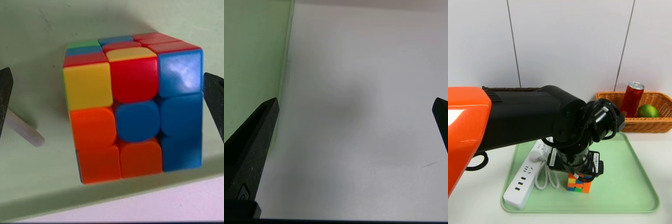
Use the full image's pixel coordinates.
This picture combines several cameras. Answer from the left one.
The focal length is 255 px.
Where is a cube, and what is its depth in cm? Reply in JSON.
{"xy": [134, 109], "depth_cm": 10.3}
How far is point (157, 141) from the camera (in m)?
0.110
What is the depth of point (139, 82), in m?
0.100
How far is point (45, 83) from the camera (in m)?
0.156
